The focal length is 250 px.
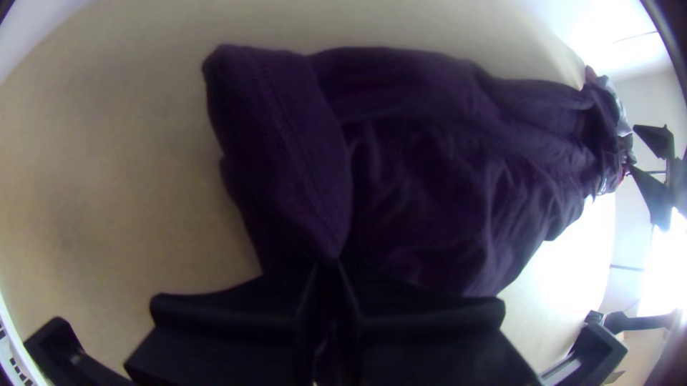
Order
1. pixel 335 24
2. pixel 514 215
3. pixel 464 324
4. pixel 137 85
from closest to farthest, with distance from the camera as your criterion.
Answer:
pixel 464 324
pixel 137 85
pixel 335 24
pixel 514 215

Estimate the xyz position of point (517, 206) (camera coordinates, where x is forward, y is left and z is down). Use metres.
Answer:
(0.143, -0.142, 0.007)

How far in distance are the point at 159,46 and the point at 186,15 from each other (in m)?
0.025

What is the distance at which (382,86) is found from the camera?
0.124 meters

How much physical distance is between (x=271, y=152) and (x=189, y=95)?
55 mm

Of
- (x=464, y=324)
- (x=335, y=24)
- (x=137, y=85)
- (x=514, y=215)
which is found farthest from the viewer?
(x=514, y=215)

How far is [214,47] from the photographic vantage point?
104 mm

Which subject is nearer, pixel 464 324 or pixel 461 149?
pixel 464 324

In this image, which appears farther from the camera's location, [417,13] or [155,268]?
[417,13]

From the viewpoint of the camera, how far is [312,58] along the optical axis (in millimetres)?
115

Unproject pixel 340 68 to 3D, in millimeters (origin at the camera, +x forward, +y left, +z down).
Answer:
(118, -8, -69)

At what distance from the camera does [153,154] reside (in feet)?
0.329

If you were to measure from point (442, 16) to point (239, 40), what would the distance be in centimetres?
15.5

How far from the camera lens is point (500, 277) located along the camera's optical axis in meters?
0.141

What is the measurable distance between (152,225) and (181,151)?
0.040 m

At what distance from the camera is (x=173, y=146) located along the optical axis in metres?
0.103

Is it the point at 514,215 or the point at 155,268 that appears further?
the point at 514,215

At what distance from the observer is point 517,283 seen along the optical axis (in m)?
0.170

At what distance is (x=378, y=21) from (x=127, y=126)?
16.0cm

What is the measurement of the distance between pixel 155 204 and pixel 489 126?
21.7 cm

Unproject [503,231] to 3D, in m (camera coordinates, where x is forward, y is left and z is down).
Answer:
(0.139, -0.123, 0.024)

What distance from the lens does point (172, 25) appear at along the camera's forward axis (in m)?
0.096

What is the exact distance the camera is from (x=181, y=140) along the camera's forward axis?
104 mm
